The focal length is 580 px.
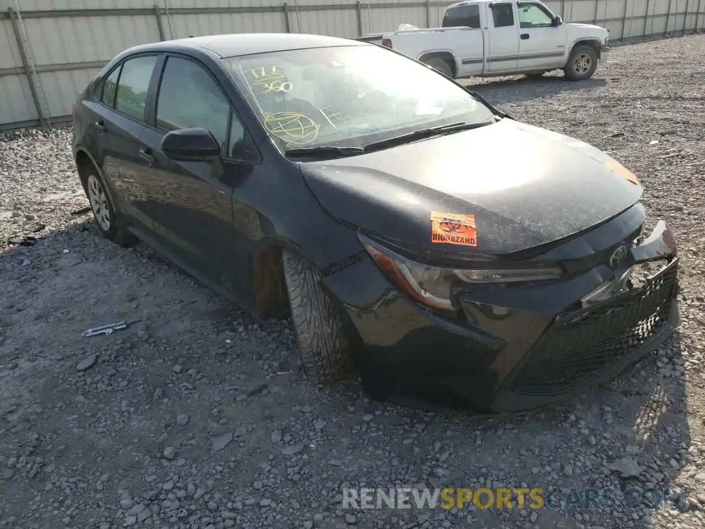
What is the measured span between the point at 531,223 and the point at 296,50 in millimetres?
1918

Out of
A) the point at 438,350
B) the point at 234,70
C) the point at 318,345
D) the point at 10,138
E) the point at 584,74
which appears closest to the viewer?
the point at 438,350

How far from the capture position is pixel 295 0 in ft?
45.8

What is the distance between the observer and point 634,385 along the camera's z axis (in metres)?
2.67

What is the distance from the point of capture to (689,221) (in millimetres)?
4363

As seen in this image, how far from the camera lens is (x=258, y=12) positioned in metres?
13.2

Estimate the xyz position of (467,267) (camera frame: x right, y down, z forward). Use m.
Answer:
(0.43, 0.01, 2.18)

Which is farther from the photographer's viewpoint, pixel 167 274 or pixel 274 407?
pixel 167 274

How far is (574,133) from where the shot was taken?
773 cm

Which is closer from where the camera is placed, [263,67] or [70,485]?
[70,485]

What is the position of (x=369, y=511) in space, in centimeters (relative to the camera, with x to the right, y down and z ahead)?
(6, 92, 216)

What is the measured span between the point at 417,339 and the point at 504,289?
379 mm

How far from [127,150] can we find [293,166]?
1.75 metres

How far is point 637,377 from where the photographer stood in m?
2.71

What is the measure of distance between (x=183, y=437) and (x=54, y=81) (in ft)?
33.3

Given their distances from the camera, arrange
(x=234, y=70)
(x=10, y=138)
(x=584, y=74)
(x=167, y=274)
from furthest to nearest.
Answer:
(x=584, y=74)
(x=10, y=138)
(x=167, y=274)
(x=234, y=70)

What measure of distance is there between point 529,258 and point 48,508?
6.87 ft

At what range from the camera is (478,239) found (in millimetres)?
2203

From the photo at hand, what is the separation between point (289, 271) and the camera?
2.68m

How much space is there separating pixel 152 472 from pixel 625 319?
2055mm

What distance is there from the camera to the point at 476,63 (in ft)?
39.7

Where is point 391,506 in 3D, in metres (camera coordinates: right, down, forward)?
(0.15, 0.90, 2.17)

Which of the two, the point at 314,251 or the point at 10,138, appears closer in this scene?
the point at 314,251
